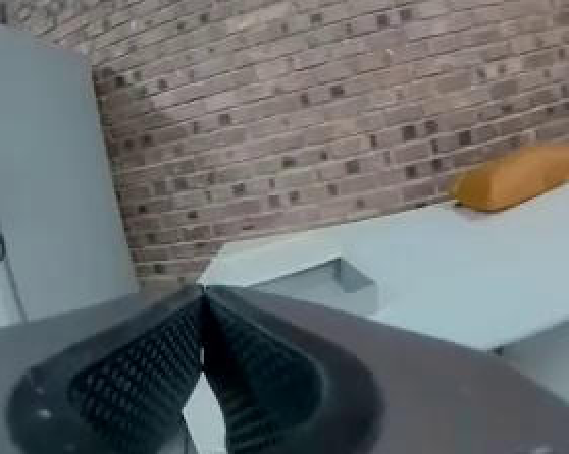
distance from camera to the spot at pixel column 207, row 23 in inches?
=> approximately 32.7 inches
What's the distance to the spot at pixel column 78, row 9 from the camera position in inches?
=> approximately 31.6 inches
How far from the camera would you say the spot at pixel column 404, row 304 is in inches?
=> approximately 21.6 inches
